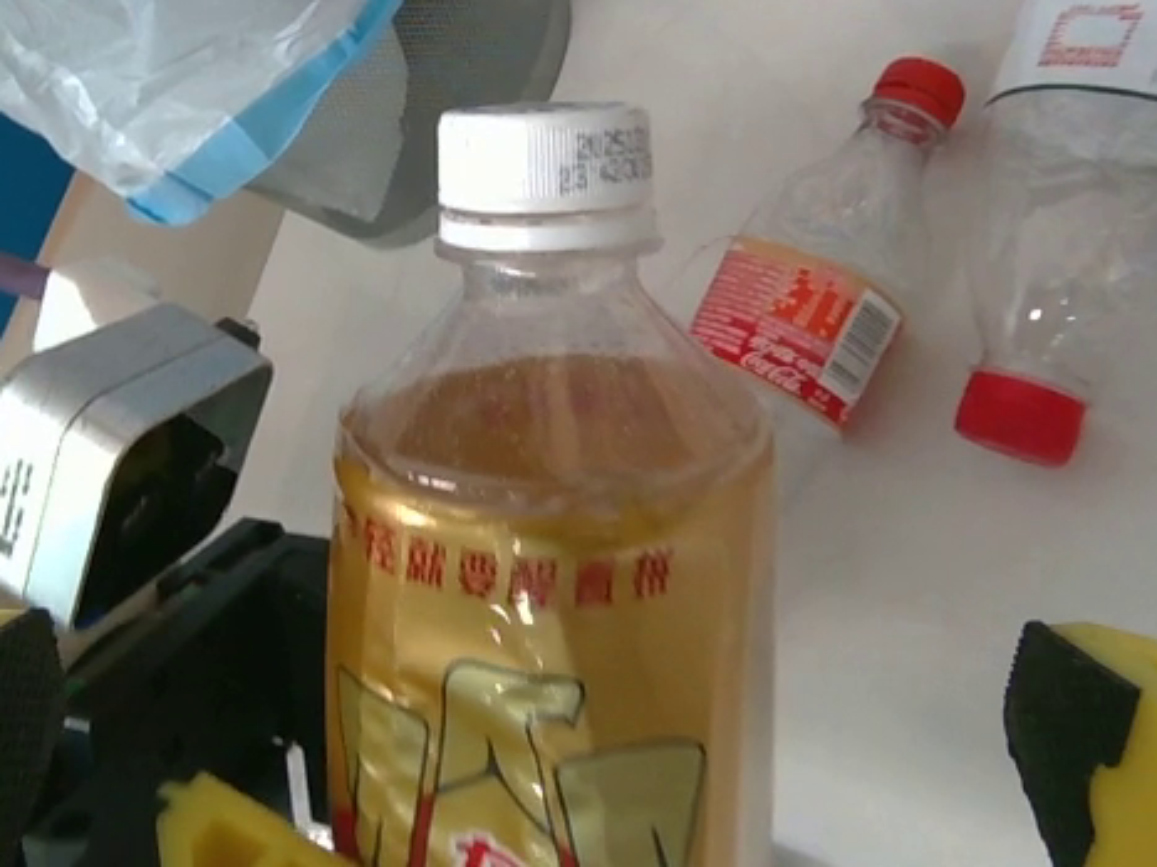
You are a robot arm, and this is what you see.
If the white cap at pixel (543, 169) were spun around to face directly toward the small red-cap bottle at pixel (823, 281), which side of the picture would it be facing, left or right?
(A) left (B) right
B
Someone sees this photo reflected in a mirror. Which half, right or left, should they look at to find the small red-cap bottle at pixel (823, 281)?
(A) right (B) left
B
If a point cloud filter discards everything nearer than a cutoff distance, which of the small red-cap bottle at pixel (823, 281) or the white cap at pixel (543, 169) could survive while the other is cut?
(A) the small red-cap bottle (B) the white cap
A
